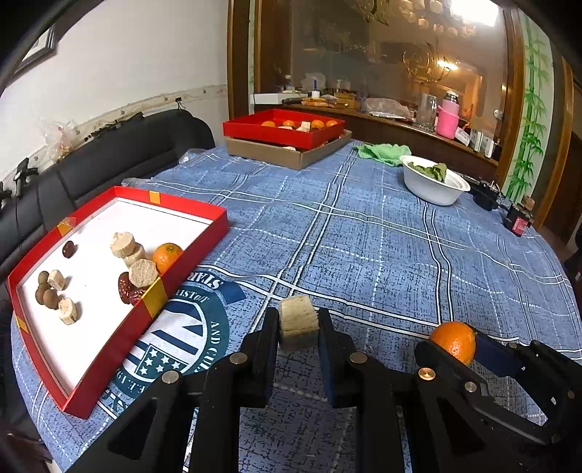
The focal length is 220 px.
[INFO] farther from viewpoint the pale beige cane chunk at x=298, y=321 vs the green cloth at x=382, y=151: the green cloth
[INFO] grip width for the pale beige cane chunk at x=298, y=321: 0.7 in
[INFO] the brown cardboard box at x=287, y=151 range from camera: 15.4 in
